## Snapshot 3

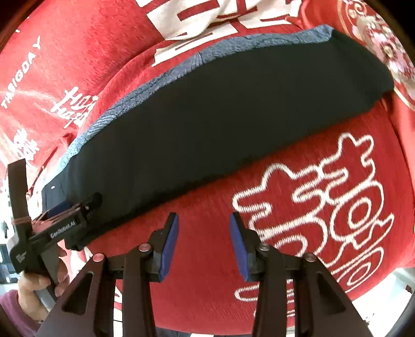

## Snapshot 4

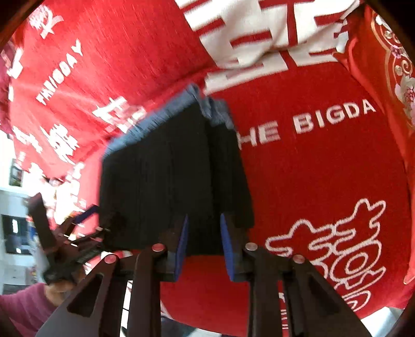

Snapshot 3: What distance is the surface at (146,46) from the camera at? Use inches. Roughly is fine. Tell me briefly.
8 inches.
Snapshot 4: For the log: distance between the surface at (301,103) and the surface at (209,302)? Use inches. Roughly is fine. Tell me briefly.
Close to 13 inches.
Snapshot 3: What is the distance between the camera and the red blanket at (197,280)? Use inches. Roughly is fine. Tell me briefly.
Depth: 5 inches.
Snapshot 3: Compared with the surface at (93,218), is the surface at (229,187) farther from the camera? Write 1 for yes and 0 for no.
0
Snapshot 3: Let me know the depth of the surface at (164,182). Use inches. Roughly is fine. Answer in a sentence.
I'd estimate 6 inches.
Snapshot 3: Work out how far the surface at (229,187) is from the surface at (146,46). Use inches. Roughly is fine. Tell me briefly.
Approximately 12 inches.
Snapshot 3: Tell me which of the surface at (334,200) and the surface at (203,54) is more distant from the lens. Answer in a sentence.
It's the surface at (203,54).
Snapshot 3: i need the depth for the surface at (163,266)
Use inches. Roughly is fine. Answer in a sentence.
The depth is 3 inches.
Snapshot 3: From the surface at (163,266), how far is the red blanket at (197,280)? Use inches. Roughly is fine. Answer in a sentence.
I'd say 3 inches.
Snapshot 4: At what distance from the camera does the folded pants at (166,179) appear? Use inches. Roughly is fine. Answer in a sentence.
I'd say 7 inches.
